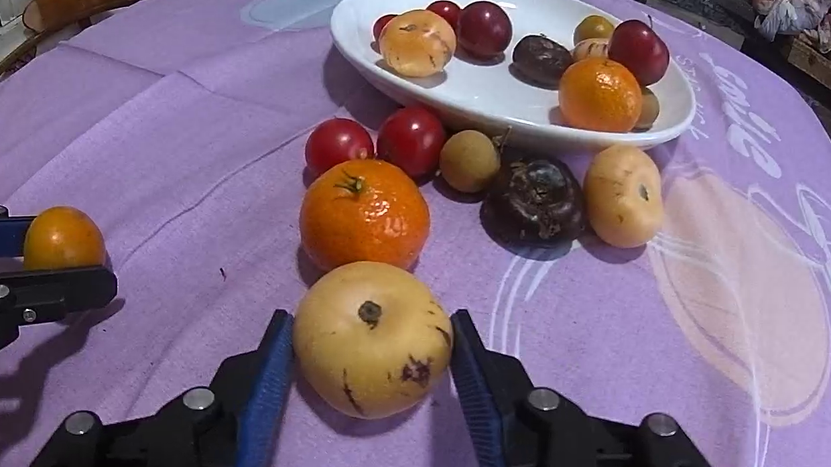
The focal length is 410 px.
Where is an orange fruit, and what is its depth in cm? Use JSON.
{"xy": [362, 212], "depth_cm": 13.2}
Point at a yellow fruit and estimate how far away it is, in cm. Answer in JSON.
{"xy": [374, 339], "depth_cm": 10.2}
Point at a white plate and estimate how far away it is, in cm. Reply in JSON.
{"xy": [523, 106], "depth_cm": 22.6}
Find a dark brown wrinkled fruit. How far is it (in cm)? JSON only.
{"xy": [534, 203], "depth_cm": 15.8}
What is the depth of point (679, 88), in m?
0.214
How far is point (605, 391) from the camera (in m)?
0.121
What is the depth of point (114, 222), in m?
0.178
